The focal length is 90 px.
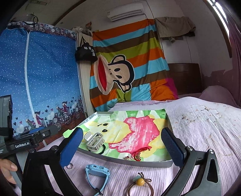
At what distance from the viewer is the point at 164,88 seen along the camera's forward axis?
1.15 metres

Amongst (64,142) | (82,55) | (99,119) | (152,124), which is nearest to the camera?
(64,142)

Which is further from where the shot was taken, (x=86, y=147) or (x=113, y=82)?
(x=113, y=82)

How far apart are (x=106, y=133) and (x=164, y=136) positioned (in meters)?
0.28

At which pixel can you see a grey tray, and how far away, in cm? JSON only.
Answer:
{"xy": [132, 162], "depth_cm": 17.5}

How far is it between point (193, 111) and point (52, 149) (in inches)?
17.31

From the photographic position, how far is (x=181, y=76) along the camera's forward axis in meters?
1.26

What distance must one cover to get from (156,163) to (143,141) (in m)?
0.11

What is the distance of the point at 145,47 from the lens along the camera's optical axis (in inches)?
52.75

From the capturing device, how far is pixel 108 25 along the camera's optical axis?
1548mm

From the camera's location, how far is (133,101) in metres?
1.19

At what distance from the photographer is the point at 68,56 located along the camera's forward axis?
0.95 meters

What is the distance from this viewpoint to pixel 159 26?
3.724 feet

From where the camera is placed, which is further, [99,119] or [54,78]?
[54,78]

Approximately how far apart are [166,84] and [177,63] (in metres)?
0.52

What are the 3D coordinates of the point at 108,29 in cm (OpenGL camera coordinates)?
(-24.9, 140.6, -140.7)

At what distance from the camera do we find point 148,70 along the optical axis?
1.30 metres

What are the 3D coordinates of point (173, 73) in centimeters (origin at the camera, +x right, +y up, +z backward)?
(87.3, 46.6, -131.0)
